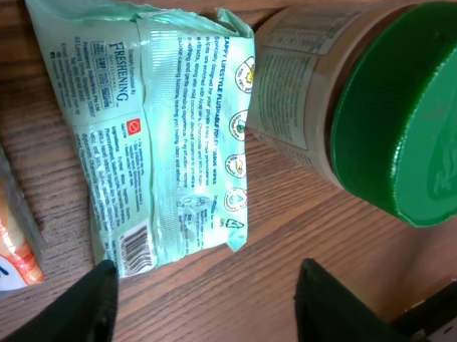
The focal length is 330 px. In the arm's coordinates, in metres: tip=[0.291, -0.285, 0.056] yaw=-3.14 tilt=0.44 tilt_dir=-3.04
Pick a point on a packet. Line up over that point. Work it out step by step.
Packet: at (151, 65)
Spot straight below the gripper: (153, 205)
Error right in the image ~ -0.001 m
Error up in the image ~ 0.056 m
Image right, in the arm's axes = (cos(yaw), sin(yaw)) = (cos(-3.14), sin(-3.14)) = (-1.000, -0.002)
Image up, in the arm's axes = (-sin(yaw), cos(yaw)) = (0.002, -1.000)
Move = error right * image right + error up * image up = -0.001 * (-1.000, -0.002) + 0.056 * (0.002, -1.000) = (0.001, -0.056) m
New position = tip + move = (0.291, -0.285) + (0.001, -0.056) = (0.292, -0.341) m
Length of the move = sqrt(0.001**2 + (-0.056)**2) = 0.056 m
Lined up before moving (within 0.02 m)? 0.056 >= 0.02, so no
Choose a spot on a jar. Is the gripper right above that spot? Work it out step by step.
Jar: at (389, 80)
Spot straight below the gripper: (153, 205)
Error right in the image ~ 0.049 m
Error up in the image ~ 0.055 m
Image right, in the arm's axes = (cos(yaw), sin(yaw)) = (cos(-3.14), sin(-3.14)) = (-1.000, -0.002)
Image up, in the arm's axes = (-sin(yaw), cos(yaw)) = (0.002, -1.000)
Move = error right * image right + error up * image up = 0.049 * (-1.000, -0.002) + 0.055 * (0.002, -1.000) = (-0.049, -0.055) m
New position = tip + move = (0.291, -0.285) + (-0.049, -0.055) = (0.242, -0.340) m
Length of the move = sqrt((-0.049)**2 + (-0.055)**2) = 0.074 m
Lined up (within 0.02 m)? 0.074 >= 0.02, so no
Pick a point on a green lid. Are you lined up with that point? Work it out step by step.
Green lid: at (427, 122)
Spot straight below the gripper: (153, 205)
Error right in the image ~ 0.056 m
Error up in the image ~ 0.046 m
Image right, in the arm's axes = (cos(yaw), sin(yaw)) = (cos(-3.14), sin(-3.14)) = (-1.000, -0.002)
Image up, in the arm's axes = (-sin(yaw), cos(yaw)) = (0.002, -1.000)
Move = error right * image right + error up * image up = 0.056 * (-1.000, -0.002) + 0.046 * (0.002, -1.000) = (-0.056, -0.046) m
New position = tip + move = (0.291, -0.285) + (-0.056, -0.046) = (0.235, -0.331) m
Length of the move = sqrt((-0.056)**2 + (-0.046)**2) = 0.072 m
Lined up (within 0.02 m)? 0.072 >= 0.02, so no
